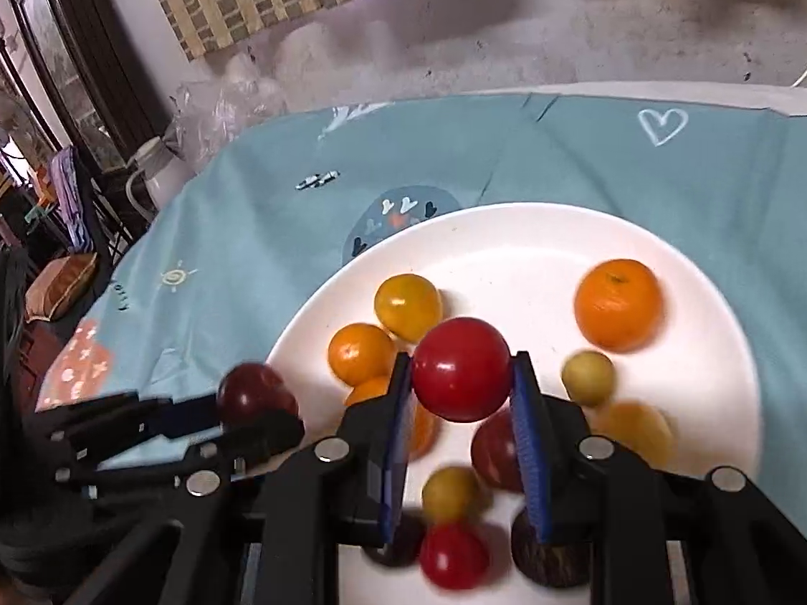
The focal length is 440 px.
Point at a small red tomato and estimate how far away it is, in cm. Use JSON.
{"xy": [461, 363], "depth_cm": 11.0}
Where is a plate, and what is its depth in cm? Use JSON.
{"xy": [509, 267], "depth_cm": 26.7}
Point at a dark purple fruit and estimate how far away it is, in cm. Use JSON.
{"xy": [398, 555], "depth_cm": 15.3}
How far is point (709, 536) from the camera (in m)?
0.05
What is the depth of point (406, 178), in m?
0.37
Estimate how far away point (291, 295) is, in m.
0.31
